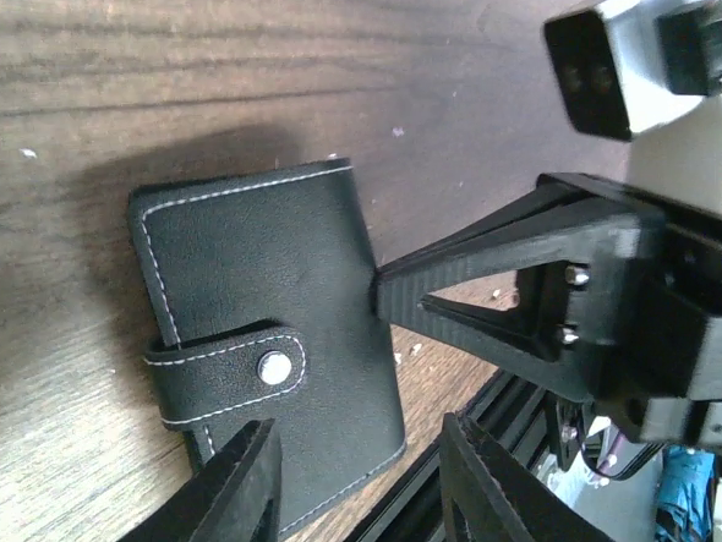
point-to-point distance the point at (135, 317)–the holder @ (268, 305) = 0.037 m.
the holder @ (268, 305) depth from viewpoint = 0.138 m.
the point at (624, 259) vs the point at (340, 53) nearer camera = The point at (624, 259).
